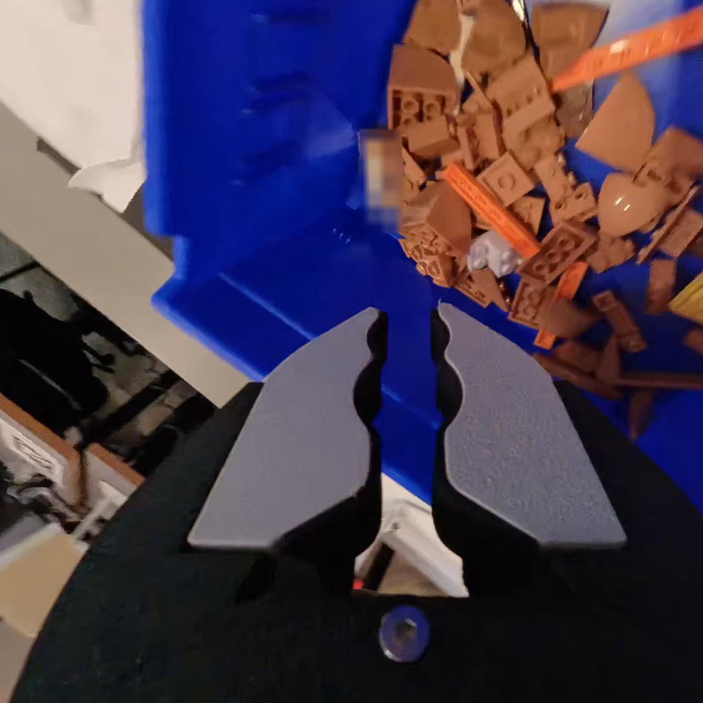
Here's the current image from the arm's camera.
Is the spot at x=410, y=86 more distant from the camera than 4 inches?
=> yes
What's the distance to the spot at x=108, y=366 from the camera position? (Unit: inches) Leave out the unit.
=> 78.7
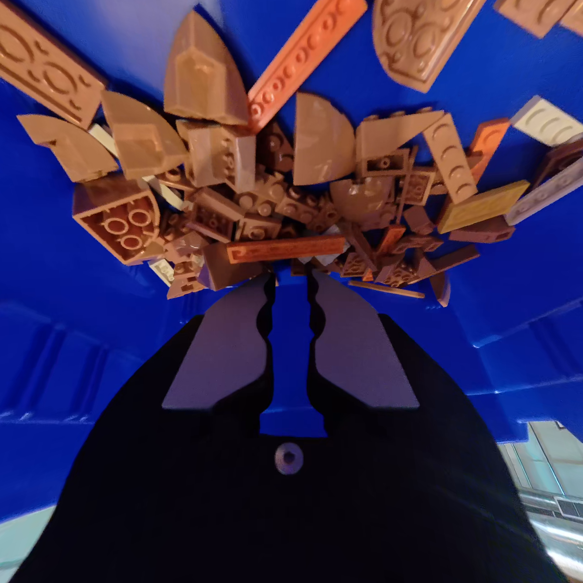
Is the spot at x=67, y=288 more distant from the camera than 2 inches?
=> yes
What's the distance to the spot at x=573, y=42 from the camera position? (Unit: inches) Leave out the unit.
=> 2.6
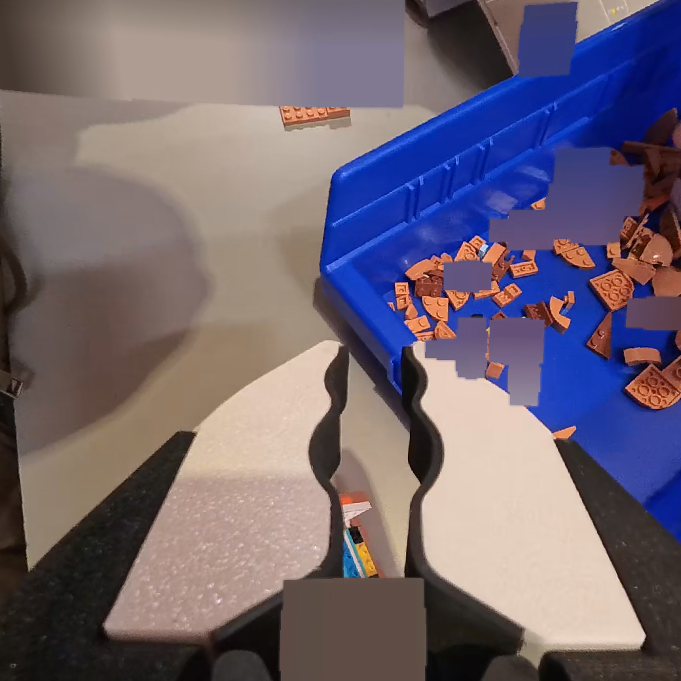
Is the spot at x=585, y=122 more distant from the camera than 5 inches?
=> yes
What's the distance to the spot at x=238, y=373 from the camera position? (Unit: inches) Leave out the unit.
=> 12.1
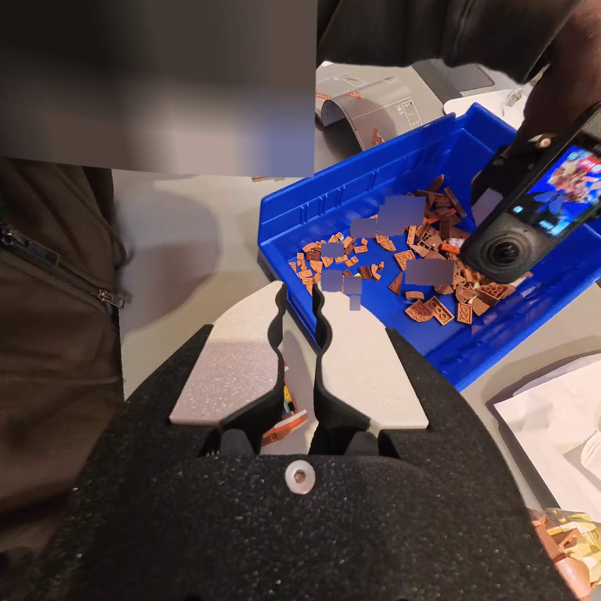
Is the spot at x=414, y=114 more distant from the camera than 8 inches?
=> yes
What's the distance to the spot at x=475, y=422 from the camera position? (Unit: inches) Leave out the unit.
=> 2.5
